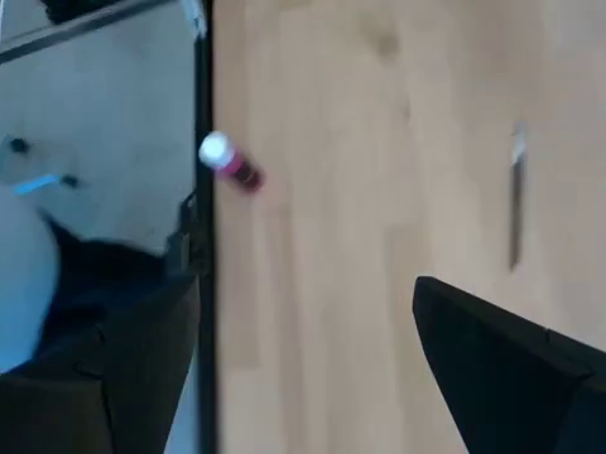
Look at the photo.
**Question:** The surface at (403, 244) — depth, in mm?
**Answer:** Roughly 422 millimeters

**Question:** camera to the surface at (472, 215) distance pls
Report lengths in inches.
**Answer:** Roughly 16.2 inches

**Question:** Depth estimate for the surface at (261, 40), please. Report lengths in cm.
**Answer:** Roughly 52.7 centimeters

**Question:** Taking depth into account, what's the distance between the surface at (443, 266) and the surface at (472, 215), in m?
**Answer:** Roughly 0.058 meters

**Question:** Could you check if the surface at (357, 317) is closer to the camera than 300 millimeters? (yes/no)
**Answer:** No

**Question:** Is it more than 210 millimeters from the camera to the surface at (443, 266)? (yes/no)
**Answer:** Yes

